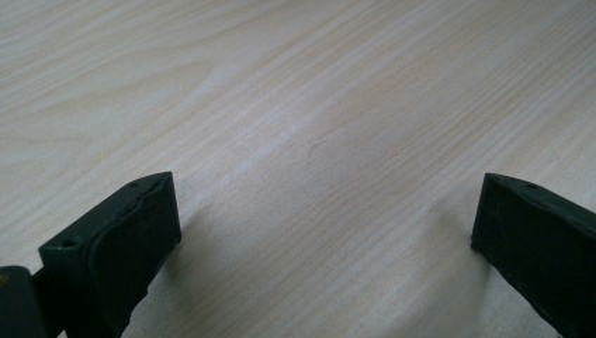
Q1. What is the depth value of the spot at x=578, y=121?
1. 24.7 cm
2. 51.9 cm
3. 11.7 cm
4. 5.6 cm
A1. 3

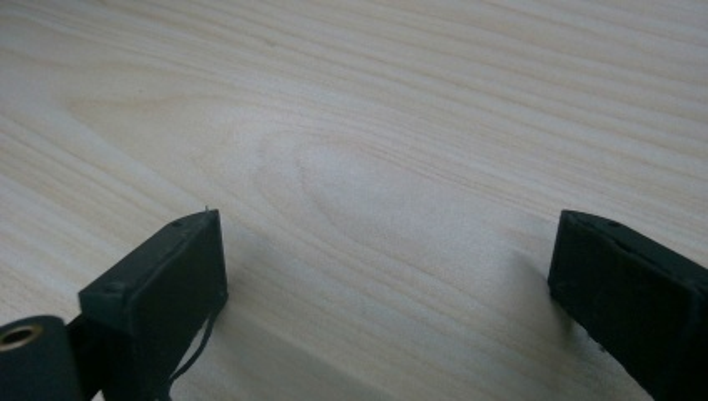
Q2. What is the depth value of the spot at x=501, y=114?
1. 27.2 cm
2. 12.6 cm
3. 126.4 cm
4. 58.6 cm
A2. 2

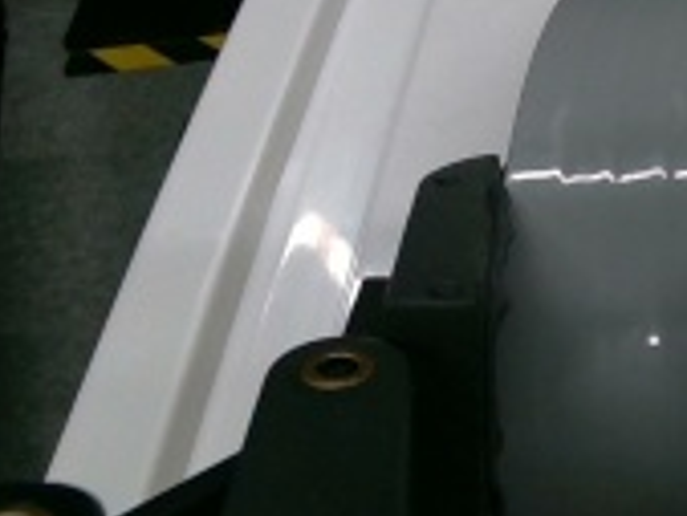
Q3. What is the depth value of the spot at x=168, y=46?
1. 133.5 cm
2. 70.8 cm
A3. 1

